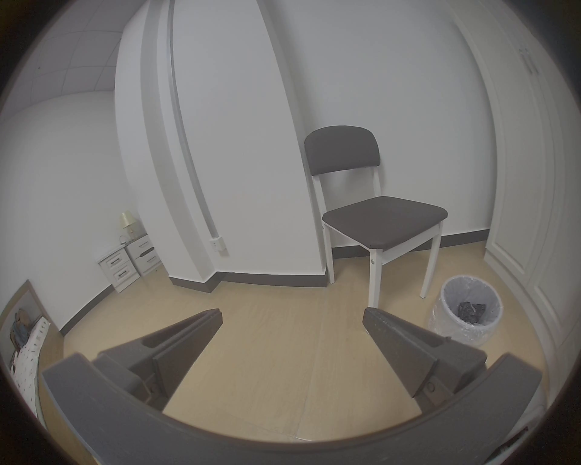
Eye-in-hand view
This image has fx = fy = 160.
**Question:** What distance is the point at [353, 232] from the camera at (mm)?
**Answer:** Its depth is about 448 millimeters.

**Question:** What depth does the camera see the point at [173, 313] at (mm)?
**Answer:** About 857 millimeters.

**Question:** Work out how far the point at [221, 344] is from the camera's viewpoint. (Unit: mm)
**Answer:** Maybe 616 millimeters.

